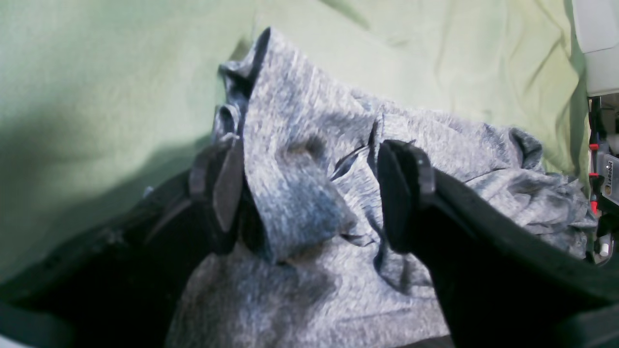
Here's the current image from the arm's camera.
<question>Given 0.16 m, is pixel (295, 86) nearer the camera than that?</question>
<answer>yep</answer>
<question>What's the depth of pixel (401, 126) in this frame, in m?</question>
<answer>0.17</answer>
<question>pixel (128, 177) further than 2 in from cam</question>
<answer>yep</answer>
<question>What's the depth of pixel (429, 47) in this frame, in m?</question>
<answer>0.21</answer>
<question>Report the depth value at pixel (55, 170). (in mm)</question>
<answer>91</answer>
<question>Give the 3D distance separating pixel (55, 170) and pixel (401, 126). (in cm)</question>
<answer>17</answer>
